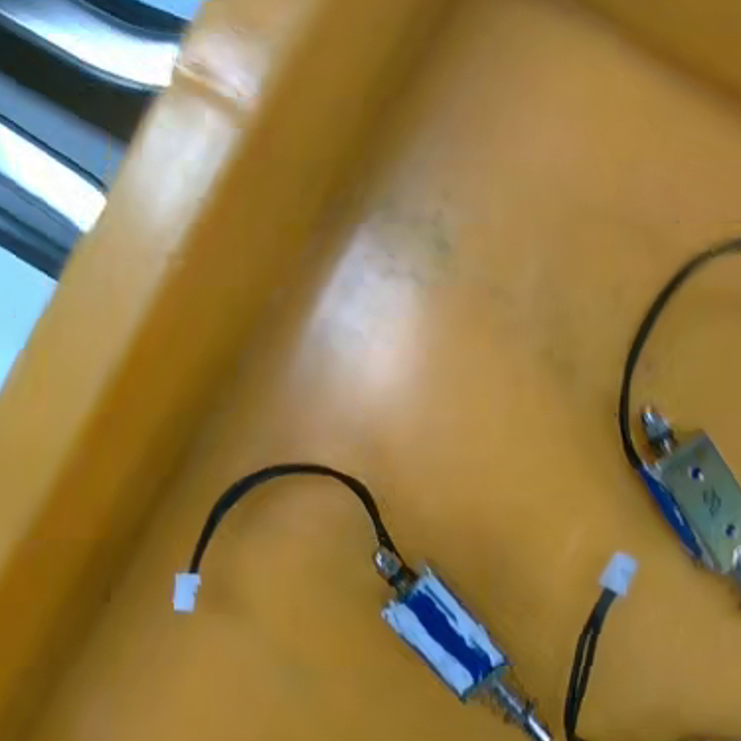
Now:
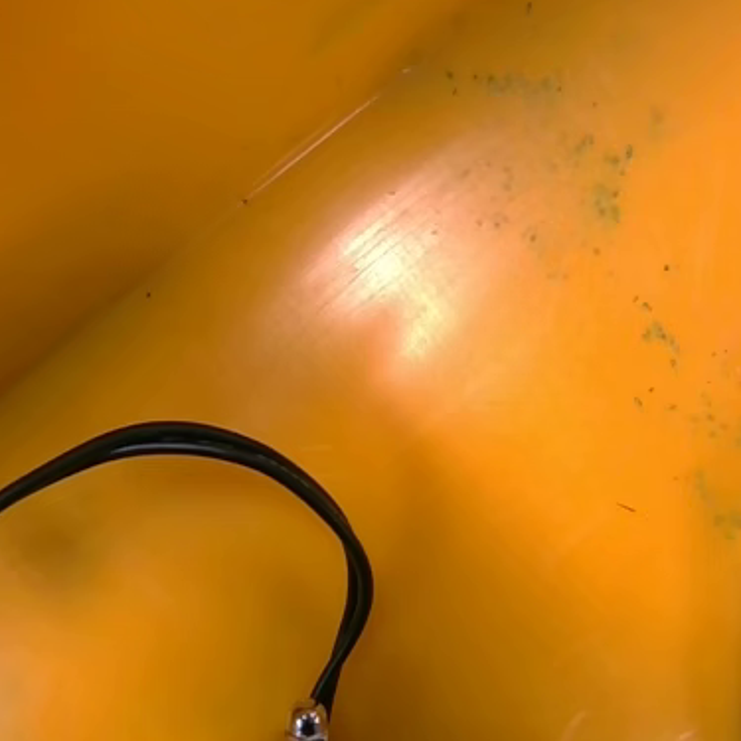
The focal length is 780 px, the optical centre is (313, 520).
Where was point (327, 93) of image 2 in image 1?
[290, 254]
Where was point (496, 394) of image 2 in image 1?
[428, 354]
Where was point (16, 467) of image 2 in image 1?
[210, 490]
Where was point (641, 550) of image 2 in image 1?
[533, 398]
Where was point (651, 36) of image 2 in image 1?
[427, 159]
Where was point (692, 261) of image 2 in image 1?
[494, 251]
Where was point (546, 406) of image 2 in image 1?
[455, 349]
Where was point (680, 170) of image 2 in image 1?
[469, 212]
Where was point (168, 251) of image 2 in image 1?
[244, 355]
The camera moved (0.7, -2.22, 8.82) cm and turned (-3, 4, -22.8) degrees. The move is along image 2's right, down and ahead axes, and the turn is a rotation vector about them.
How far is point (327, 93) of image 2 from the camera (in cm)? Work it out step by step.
Same point in image 1: (290, 254)
Lens distortion: small
With the camera's turn undone = (290, 254) rotated by (3, -4, 22.8) degrees = (351, 210)
Parallax in y = 210 − 93 = 117 px
Pixels from centre = 210 − 520 = -310 px
Depth = (focal length × move down − pixels from centre × move ahead) / parallax = (780 × (-2.22) − (-310) × 8.82) / 117 = (-1731.6 − (-2734.2)) / 117 = 1002.6 / 117 = 8.6 cm
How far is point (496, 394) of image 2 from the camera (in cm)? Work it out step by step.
Same point in image 1: (428, 354)
Lens distortion: small
With the camera's turn undone = (428, 354) rotated by (3, -4, 22.8) degrees = (438, 361)
Parallax in x = 438 − 496 = -58 px
Pixels from centre = 438 − 313 = 125 px
Depth = (focal length × move right − pixels from centre × move ahead) / parallax = (780 × 0.7 − 125 × 8.82) / (-58) = (546 − 1102.5) / (-58) = -556.5 / (-58) = 9.6 cm
